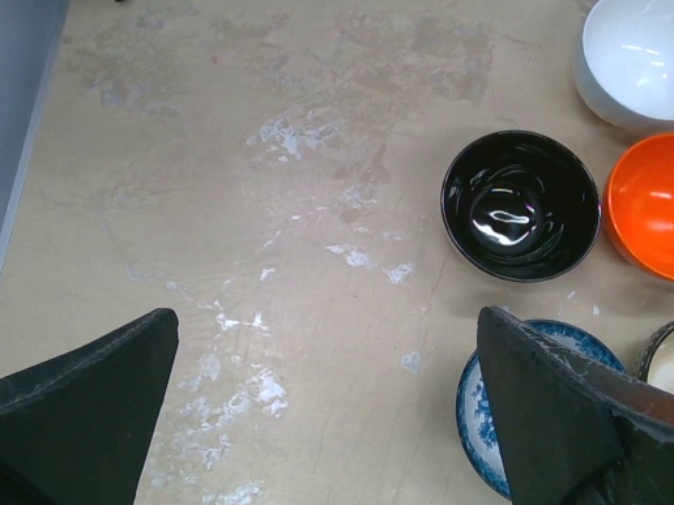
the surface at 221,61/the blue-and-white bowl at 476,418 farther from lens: the surface at 221,61
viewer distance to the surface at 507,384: 11.9 cm
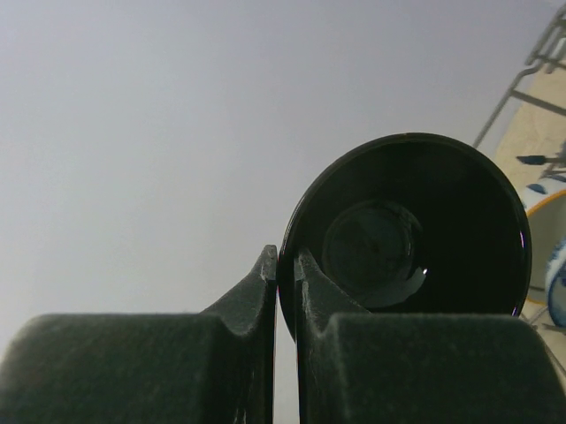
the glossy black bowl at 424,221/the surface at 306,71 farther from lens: the surface at 306,71
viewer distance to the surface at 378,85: 47.7 cm
